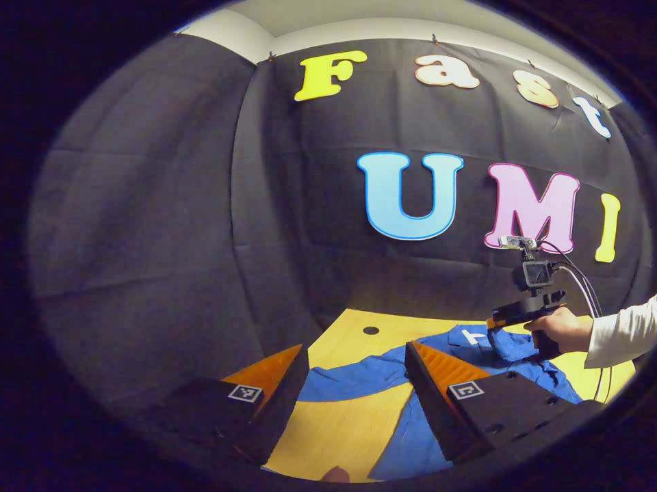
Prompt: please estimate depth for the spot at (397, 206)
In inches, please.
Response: 24.0 inches from the camera.

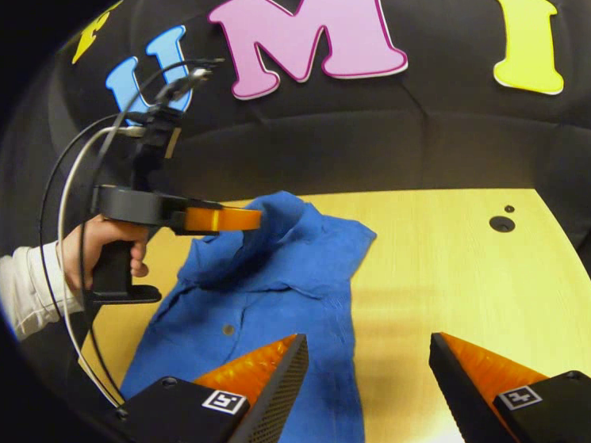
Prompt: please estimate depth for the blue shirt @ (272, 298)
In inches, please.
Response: 15.8 inches from the camera.

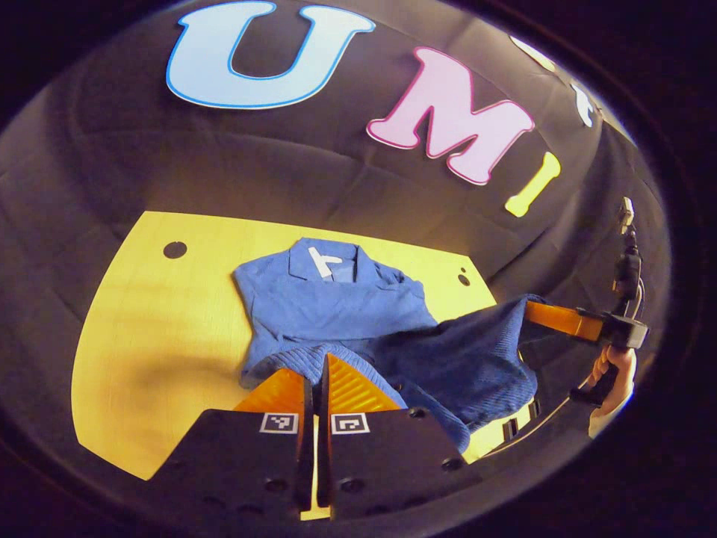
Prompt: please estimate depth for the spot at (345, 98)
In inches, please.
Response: 11.5 inches from the camera.

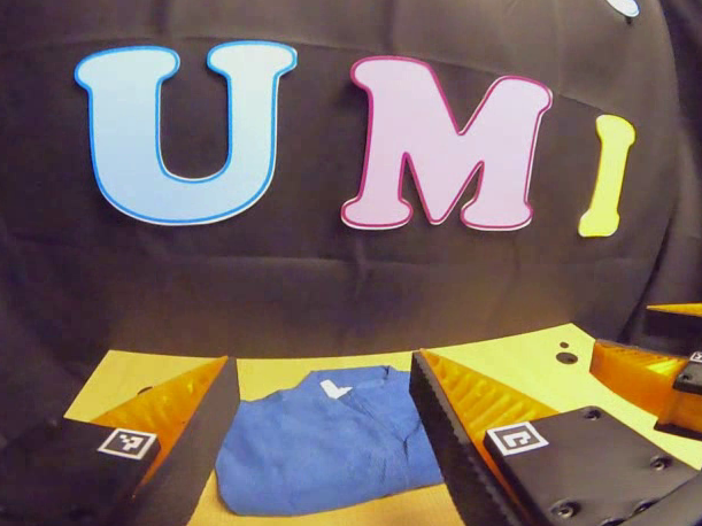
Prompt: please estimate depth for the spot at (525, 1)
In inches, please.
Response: 17.0 inches from the camera.

